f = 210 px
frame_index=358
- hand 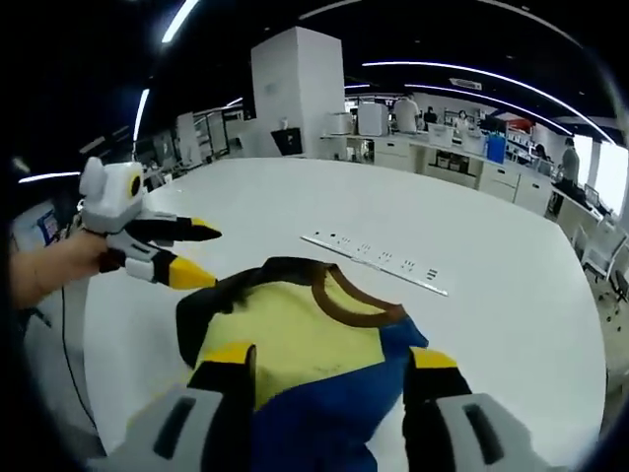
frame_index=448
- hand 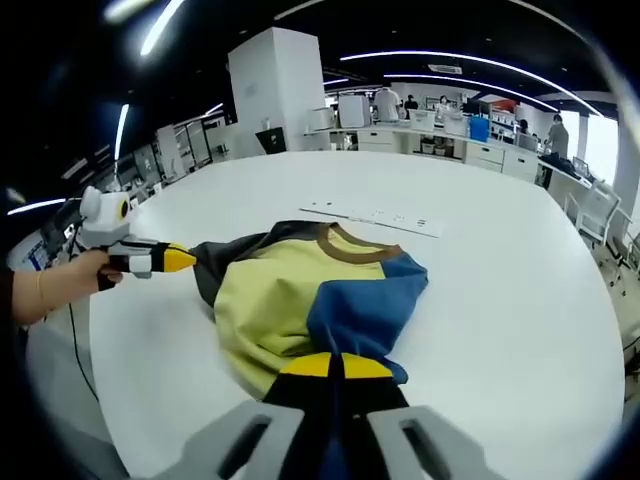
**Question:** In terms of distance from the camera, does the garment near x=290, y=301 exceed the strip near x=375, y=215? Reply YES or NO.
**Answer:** NO

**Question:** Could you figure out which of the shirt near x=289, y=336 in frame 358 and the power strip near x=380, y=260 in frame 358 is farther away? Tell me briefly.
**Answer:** Looks like the power strip.

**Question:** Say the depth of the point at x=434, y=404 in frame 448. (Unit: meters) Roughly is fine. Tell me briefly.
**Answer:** Roughly 0.14 m from the viewpoint.

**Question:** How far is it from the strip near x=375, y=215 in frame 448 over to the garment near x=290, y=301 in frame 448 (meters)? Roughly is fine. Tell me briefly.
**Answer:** approx 0.28 m

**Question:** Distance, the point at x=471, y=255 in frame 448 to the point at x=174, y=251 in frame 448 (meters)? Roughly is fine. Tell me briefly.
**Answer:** roughly 0.43 m

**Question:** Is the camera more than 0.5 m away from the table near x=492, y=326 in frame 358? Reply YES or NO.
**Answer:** NO

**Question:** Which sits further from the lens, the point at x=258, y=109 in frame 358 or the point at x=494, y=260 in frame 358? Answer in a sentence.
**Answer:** The farther one is the point at x=258, y=109 in frame 358.

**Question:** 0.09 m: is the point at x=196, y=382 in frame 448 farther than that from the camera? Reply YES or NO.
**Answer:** YES

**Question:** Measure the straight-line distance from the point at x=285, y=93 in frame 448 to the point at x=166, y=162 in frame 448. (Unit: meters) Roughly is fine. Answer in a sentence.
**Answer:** That's roughly 4.46 m.

